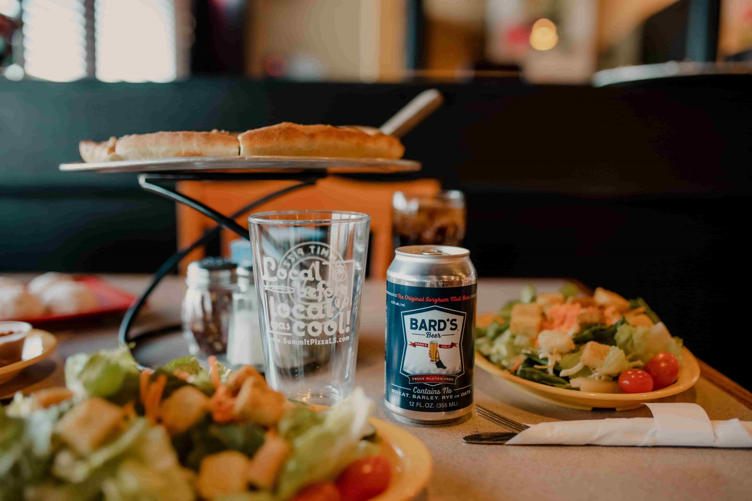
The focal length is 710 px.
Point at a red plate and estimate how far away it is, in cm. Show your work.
Location: (104, 302)
Edges: (16, 318), (134, 296)
Span in the image = √((134 − 16)² + (318 − 296)²) = 120 px
True span ≈ 14.4 cm
Depth = focal length × true span ÷ span in the image = 710 × 14.4 ÷ 120 = 85.2 cm
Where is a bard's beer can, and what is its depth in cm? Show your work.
Location: (429, 333)
Edges: (428, 423), (432, 246)
Span in the image = √((432 − 428)² + (423 − 246)²) = 177 px
True span ≈ 12.8 cm
Depth = focal length × true span ÷ span in the image = 710 × 12.8 ÷ 177 = 51.3 cm
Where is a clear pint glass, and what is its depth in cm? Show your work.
Location: (310, 299)
Edges: (307, 210), (313, 403)
Span in the image = √((313 − 307)² + (403 − 210)²) = 193 px
True span ≈ 14.3 cm
Depth = focal length × true span ÷ span in the image = 710 × 14.3 ÷ 193 = 52.6 cm
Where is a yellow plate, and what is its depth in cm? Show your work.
Location: (597, 397)
Edges: (475, 363), (693, 385)
Span in the image = √((693 − 475)² + (385 − 363)²) = 219 px
True span ≈ 17.0 cm
Depth = focal length × true span ÷ span in the image = 710 × 17.0 ÷ 219 = 55.1 cm
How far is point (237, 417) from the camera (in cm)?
41.0
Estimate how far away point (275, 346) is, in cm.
53.2
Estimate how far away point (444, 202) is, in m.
0.926
